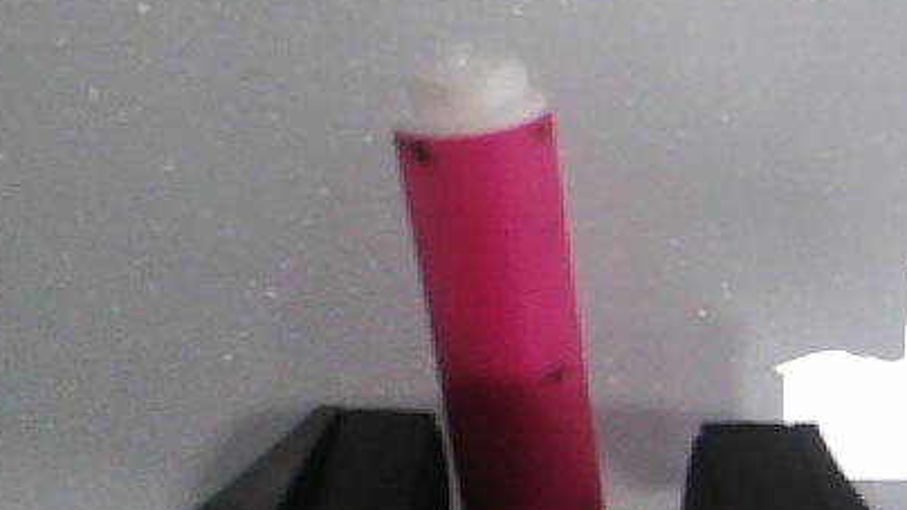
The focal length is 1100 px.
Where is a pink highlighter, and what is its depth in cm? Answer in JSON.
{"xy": [479, 133], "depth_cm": 10.6}
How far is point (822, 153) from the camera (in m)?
0.12
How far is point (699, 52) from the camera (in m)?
0.12
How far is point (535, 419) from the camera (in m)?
0.11
